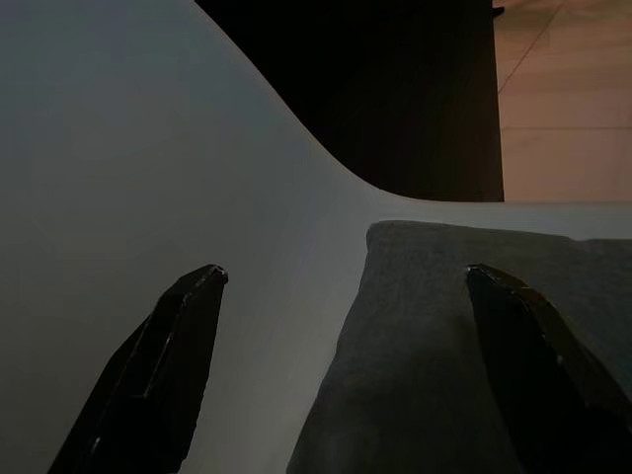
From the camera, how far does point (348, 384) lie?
21.6cm

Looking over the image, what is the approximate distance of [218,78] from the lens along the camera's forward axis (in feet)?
0.966

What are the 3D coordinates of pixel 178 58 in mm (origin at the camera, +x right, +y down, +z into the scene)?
(-91, -114, 259)

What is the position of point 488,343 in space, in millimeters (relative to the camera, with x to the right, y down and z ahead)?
(41, 26, 96)

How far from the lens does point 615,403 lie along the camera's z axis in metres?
0.065

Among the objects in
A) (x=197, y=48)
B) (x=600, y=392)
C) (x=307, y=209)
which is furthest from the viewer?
(x=307, y=209)

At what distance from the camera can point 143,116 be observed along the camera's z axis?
0.792 ft

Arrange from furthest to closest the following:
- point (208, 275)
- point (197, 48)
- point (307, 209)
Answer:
point (307, 209) > point (197, 48) > point (208, 275)

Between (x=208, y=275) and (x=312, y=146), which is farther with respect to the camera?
(x=312, y=146)

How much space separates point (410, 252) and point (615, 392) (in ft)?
0.743

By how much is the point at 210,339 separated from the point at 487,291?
0.066 meters

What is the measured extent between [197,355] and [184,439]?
16 millimetres

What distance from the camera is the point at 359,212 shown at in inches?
14.12

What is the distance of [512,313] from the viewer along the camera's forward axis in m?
0.085

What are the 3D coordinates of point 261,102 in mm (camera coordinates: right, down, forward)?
(-46, -107, 323)

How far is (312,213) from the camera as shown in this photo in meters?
0.342

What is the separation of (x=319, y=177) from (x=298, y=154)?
0.028 m

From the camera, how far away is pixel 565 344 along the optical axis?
72 mm

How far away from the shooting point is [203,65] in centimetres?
28.7

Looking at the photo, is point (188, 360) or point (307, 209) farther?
point (307, 209)

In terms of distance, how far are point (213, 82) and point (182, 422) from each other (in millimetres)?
264

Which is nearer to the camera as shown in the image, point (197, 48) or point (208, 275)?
point (208, 275)

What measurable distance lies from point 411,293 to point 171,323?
0.215 metres
